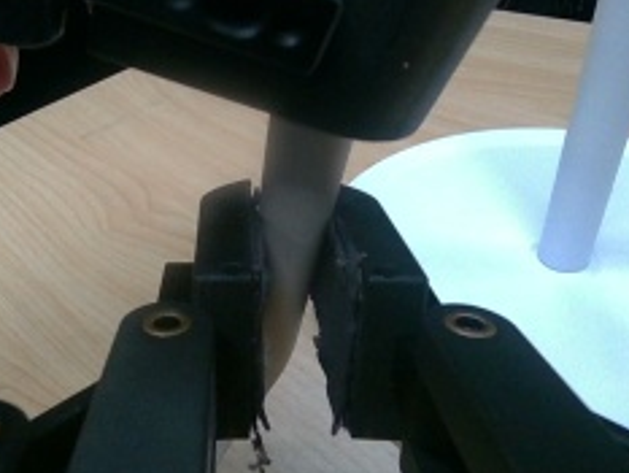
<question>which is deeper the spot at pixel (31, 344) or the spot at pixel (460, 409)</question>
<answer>the spot at pixel (31, 344)</answer>
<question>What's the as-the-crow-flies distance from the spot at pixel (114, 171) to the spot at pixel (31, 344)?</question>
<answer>about 0.143 metres</answer>
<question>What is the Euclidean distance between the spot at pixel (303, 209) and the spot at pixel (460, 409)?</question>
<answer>about 0.042 metres</answer>
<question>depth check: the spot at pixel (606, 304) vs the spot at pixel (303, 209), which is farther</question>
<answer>the spot at pixel (606, 304)</answer>
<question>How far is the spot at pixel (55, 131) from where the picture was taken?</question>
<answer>about 0.414 metres</answer>
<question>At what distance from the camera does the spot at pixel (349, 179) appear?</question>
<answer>about 0.333 metres</answer>
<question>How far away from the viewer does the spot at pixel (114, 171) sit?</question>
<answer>about 0.362 metres</answer>
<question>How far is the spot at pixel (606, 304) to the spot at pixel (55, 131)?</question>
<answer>about 0.364 metres</answer>
